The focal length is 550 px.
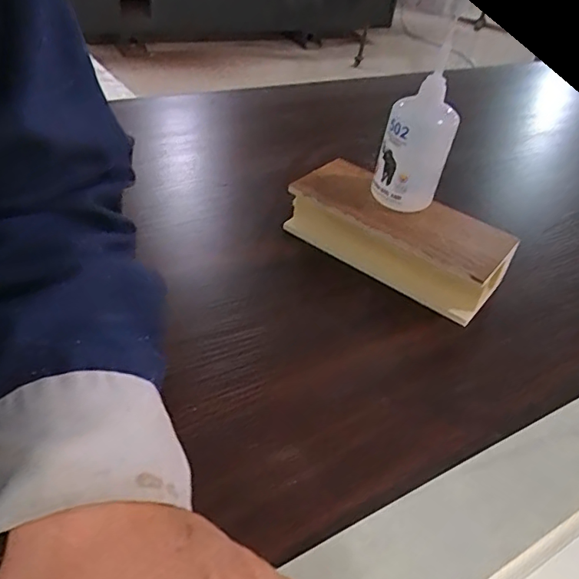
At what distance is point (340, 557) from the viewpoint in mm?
248

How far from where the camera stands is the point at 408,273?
0.391m

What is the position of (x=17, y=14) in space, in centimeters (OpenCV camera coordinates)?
(-11.7, -11.8, 23.5)

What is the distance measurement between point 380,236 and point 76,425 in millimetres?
246

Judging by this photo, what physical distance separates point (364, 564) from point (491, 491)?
0.085 metres

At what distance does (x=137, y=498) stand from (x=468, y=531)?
16.3 centimetres

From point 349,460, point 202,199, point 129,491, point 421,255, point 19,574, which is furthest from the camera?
point 202,199

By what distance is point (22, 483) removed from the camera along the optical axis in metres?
0.197

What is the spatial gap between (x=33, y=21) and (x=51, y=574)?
0.222 m

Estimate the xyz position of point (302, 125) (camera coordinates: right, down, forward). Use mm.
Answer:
(18, -217, 723)

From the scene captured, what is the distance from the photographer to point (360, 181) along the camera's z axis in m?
0.448

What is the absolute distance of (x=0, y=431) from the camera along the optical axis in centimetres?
21.6

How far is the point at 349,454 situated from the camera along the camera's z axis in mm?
299

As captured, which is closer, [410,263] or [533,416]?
[533,416]

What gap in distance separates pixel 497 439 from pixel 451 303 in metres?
0.103

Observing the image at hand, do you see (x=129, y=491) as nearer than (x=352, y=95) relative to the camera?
Yes

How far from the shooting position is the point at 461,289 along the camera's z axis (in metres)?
0.373

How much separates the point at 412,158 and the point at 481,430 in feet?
0.676

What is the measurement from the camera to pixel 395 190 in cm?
39.7

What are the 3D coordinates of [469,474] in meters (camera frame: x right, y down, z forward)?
(0.097, 0.099, 0.293)

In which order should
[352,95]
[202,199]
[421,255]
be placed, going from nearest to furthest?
[421,255]
[352,95]
[202,199]

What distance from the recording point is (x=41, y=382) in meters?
0.222

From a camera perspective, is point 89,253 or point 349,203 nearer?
point 89,253
